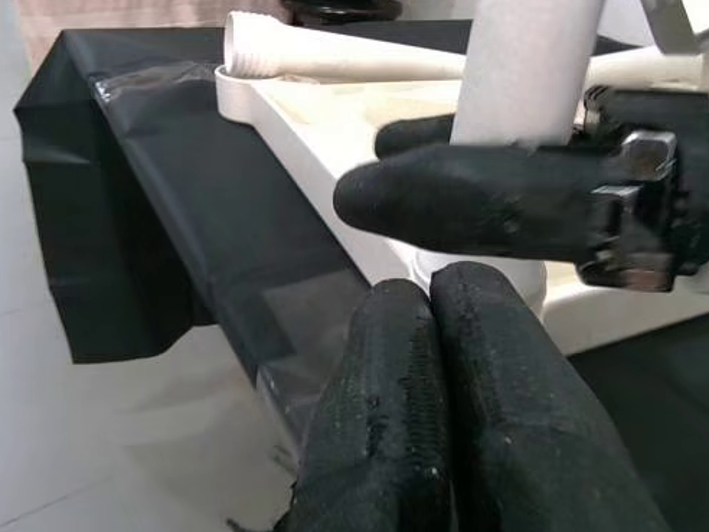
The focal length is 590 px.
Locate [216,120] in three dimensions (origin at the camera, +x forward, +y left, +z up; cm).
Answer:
(47.7, 11.0, 11.8)

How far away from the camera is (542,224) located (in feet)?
0.51

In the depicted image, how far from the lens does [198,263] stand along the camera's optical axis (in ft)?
1.03

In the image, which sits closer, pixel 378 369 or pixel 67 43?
pixel 378 369

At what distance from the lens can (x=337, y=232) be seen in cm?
32.9

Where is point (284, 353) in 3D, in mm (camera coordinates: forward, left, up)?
(253, 29, -37)

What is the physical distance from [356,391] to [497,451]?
17mm

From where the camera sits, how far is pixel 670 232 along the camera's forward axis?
0.15 m

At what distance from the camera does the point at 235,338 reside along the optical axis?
0.27 metres

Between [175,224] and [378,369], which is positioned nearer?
[378,369]

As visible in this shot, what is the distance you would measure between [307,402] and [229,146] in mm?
258

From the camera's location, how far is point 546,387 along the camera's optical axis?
0.209 ft

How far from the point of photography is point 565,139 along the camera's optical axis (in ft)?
0.55

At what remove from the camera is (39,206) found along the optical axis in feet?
2.54

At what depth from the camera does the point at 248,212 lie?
0.36 m

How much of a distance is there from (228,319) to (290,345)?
38 mm

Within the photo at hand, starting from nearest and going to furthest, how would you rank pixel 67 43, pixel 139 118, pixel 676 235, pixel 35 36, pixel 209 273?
pixel 676 235 < pixel 209 273 < pixel 139 118 < pixel 67 43 < pixel 35 36

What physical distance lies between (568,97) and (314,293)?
0.17 m

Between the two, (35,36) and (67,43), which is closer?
(67,43)

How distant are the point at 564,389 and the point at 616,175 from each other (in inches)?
4.16

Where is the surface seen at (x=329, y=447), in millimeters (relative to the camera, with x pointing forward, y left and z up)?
(64, 3, -19)

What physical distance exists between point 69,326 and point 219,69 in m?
0.55

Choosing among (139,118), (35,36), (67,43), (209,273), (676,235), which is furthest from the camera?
(35,36)
